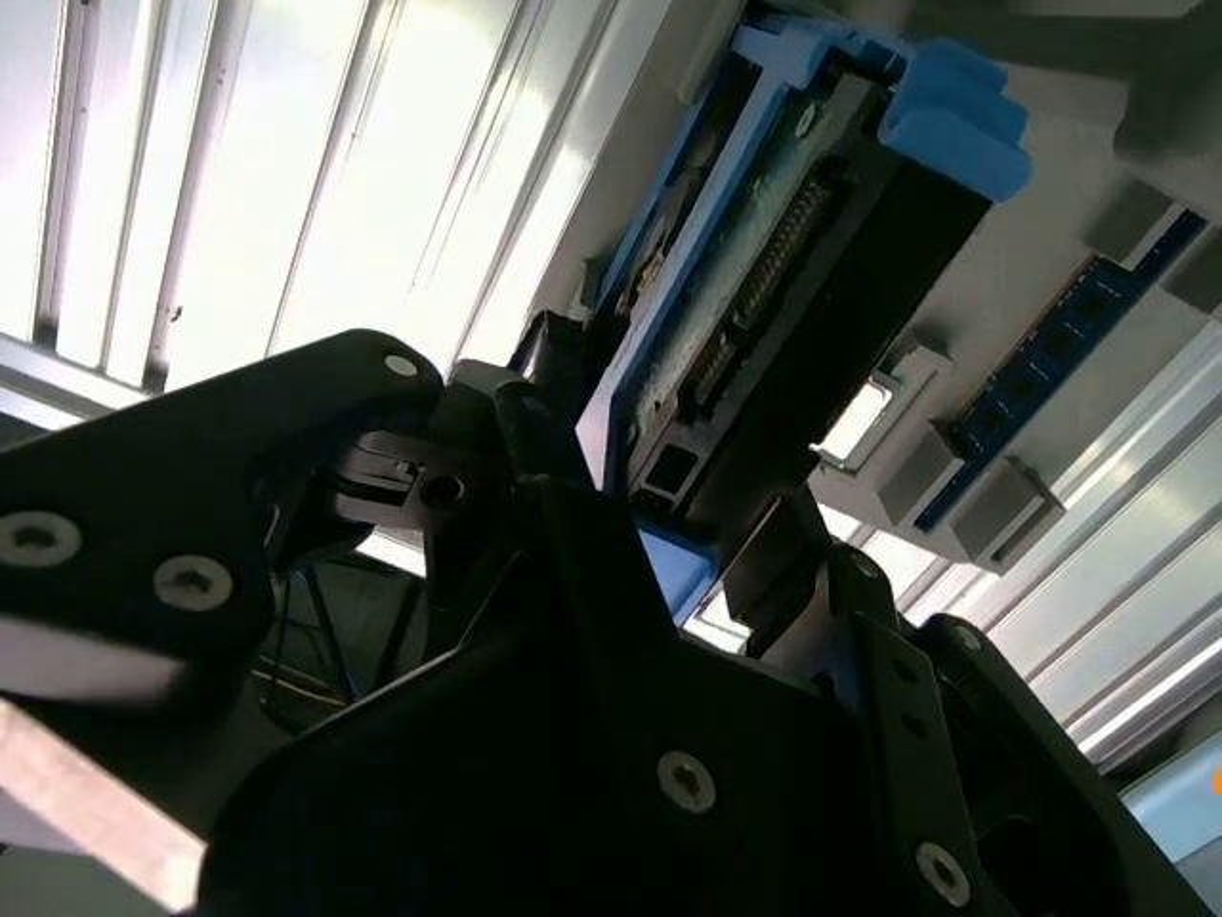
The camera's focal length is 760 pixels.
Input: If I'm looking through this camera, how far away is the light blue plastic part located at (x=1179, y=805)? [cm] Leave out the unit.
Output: 35.0
